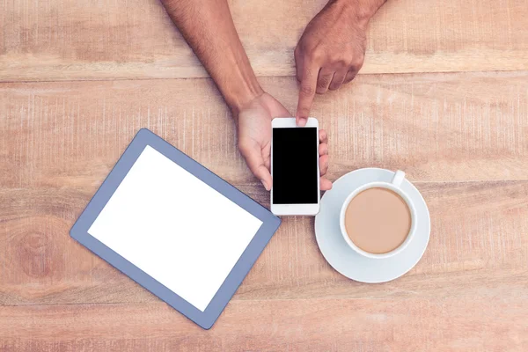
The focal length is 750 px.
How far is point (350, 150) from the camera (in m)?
1.100
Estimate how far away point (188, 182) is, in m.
1.097
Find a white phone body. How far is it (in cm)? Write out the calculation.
Location: (316, 157)
Edge pixels: (294, 117), (297, 215)
Size in pixels = sqrt((297 - 294)^2 + (215 - 117)^2) = 98 px
Physical size: about 13.5 cm
Depth = focal length * physical size / size in pixels = 750 * 13.5 / 98 = 103.3 cm
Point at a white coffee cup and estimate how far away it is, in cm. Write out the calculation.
Location: (394, 189)
Edge pixels: (363, 255), (401, 171)
Size in pixels = sqrt((401 - 363)^2 + (255 - 171)^2) = 92 px
Physical size: about 12.7 cm
Depth = focal length * physical size / size in pixels = 750 * 12.7 / 92 = 103.5 cm
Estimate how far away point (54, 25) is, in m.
1.122
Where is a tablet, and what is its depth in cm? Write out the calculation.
Location: (174, 227)
Edge pixels: (106, 179), (245, 276)
Size in pixels = sqrt((245 - 106)^2 + (276 - 179)^2) = 169 px
Physical size: about 24.5 cm
Depth = focal length * physical size / size in pixels = 750 * 24.5 / 169 = 108.7 cm
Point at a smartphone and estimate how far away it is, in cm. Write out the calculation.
Location: (295, 167)
Edge pixels: (293, 117), (296, 214)
Size in pixels = sqrt((296 - 293)^2 + (214 - 117)^2) = 97 px
Physical size: about 13.4 cm
Depth = focal length * physical size / size in pixels = 750 * 13.4 / 97 = 103.6 cm
